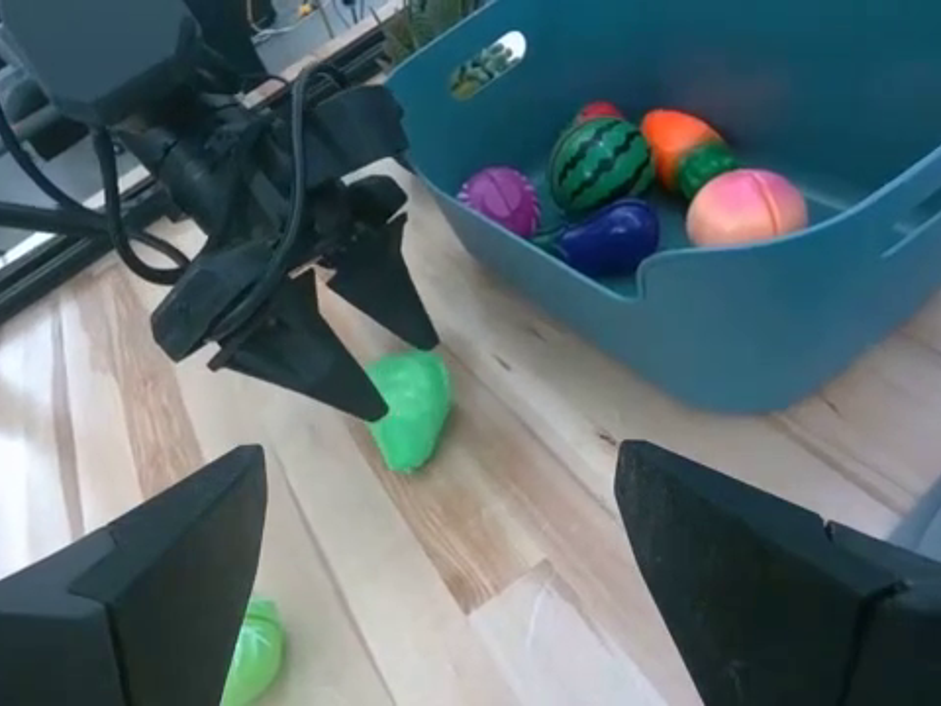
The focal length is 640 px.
In pixel coordinates, is x of the teal tupperware at column 847, row 91 minus x of the striped watermelon at column 600, row 173 negative or positive?
Positive.
If this image were shown on a transparent display and viewed from its back, is the striped watermelon at column 600, row 173 to the right or left of the teal tupperware at column 847, row 91?
Right.
